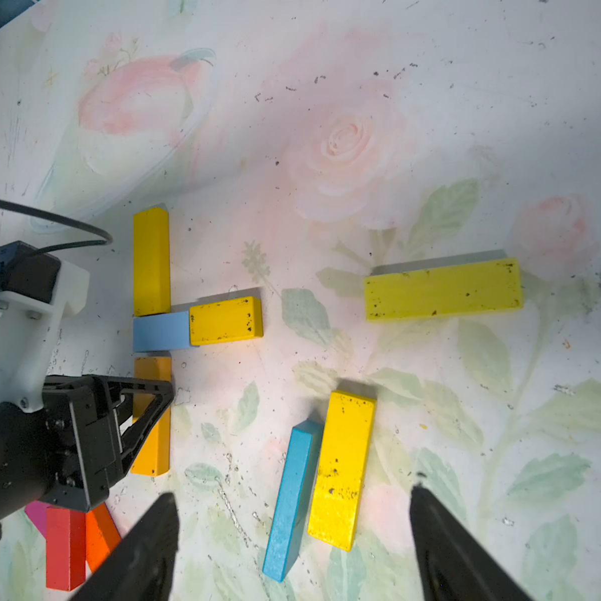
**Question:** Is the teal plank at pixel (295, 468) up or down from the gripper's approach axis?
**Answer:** down

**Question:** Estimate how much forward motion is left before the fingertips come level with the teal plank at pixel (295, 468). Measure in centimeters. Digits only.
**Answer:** 9.1

